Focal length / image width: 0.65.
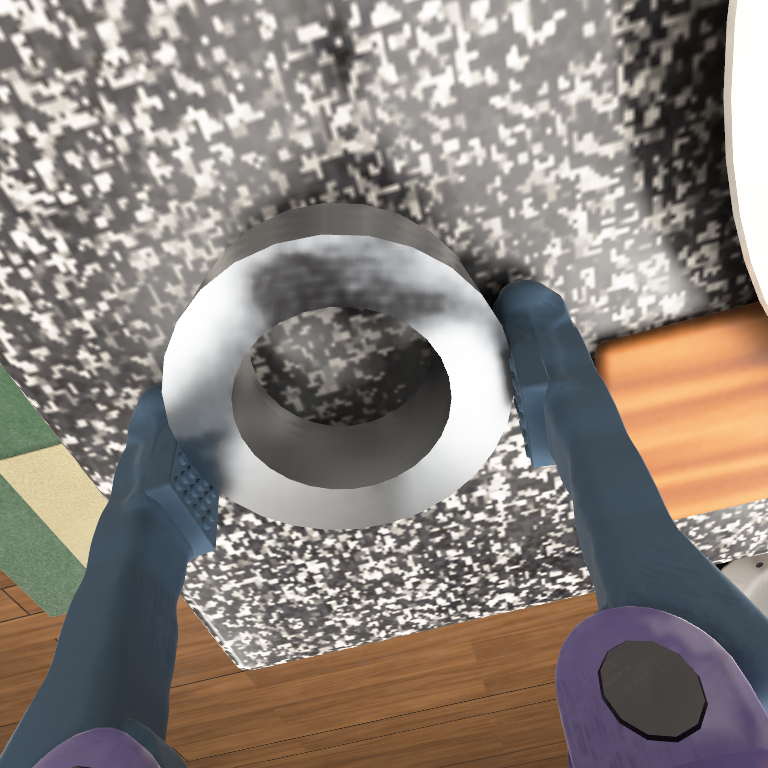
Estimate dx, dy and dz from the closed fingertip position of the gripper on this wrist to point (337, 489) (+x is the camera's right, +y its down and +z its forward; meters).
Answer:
(-0.003, 0.026, -0.011)

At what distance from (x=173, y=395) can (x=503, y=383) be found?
0.07 m

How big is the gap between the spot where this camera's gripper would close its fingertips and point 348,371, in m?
0.003

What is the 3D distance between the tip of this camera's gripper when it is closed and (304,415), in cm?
1.9

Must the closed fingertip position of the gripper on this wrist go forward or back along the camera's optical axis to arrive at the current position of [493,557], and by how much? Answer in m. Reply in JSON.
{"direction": "forward", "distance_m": 0.046}

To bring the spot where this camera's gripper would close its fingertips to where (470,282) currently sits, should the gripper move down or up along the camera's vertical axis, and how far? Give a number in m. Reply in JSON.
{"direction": "up", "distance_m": 0.020}

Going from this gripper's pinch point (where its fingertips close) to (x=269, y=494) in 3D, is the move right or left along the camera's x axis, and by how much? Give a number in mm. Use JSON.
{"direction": "left", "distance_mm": 19}

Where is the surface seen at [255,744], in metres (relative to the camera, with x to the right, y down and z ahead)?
(-0.516, 1.449, 2.046)

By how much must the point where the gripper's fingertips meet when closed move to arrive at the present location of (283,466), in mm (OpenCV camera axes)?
(-16, 21, -13)

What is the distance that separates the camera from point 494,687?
76.97 inches

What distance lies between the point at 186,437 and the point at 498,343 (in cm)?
7.1

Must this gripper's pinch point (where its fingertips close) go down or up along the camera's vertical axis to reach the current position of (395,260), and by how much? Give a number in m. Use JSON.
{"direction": "up", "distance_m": 0.022}

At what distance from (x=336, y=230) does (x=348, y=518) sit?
7.2 centimetres

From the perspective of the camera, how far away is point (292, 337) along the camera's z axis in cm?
13.1

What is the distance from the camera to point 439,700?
1975 mm

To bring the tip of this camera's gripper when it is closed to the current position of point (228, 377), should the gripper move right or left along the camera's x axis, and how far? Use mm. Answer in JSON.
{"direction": "left", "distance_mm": 23}

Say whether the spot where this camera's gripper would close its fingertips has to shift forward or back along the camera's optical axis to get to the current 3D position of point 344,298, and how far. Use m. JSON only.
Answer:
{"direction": "back", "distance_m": 0.037}

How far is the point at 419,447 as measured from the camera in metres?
0.12

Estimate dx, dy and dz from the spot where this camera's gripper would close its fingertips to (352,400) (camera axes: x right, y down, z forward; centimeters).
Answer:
(0.0, 0.5, 0.7)

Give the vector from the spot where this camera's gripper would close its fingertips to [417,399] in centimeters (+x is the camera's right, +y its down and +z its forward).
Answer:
(1.8, 0.5, 0.4)
